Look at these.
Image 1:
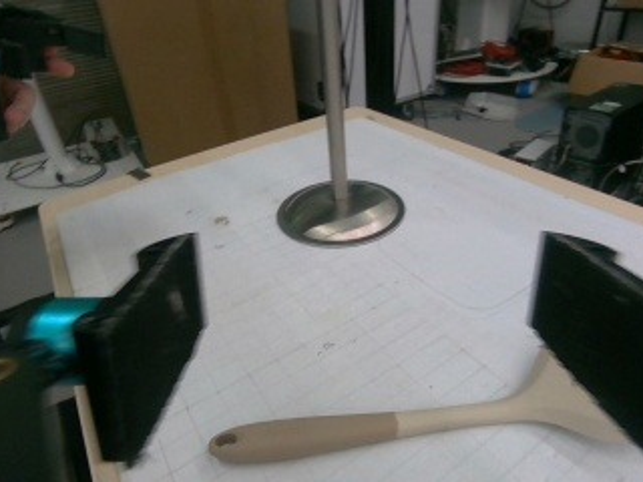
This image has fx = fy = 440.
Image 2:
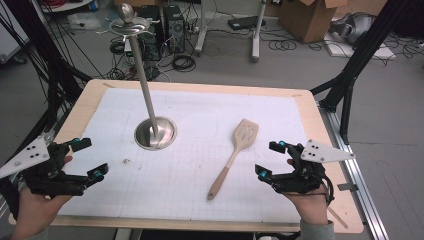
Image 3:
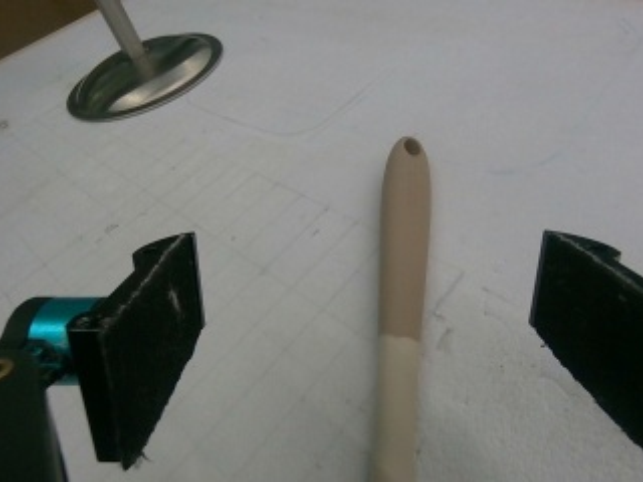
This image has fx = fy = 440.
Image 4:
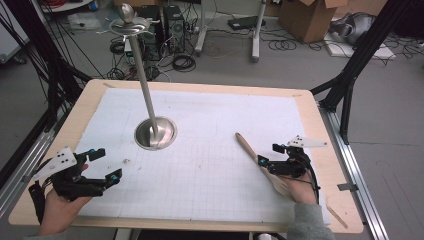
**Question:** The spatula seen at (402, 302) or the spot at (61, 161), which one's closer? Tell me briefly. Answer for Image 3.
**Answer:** The spatula seen at (402, 302) is closest.

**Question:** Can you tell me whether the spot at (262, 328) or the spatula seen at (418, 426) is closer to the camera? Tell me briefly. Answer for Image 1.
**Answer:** The spatula seen at (418, 426) is in front.

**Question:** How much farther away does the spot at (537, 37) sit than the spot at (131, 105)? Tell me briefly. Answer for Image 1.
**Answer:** My estimate is 113.5 centimeters.

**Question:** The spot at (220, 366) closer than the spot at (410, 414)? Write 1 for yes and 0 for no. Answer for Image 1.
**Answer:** 0

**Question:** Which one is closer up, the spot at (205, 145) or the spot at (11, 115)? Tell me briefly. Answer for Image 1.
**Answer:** Looks like the spot at (11, 115).

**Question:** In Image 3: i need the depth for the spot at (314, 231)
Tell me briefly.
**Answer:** About 21.9 centimeters from the camera.

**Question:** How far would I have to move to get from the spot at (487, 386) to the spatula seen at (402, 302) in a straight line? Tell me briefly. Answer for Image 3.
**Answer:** About 4.2 centimeters, straight-line.

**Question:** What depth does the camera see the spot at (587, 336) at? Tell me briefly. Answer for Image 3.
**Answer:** Roughly 8.1 centimeters from the viewpoint.

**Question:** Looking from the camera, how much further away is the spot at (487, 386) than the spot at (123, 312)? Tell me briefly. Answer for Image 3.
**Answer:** Approximately 8.4 centimeters.

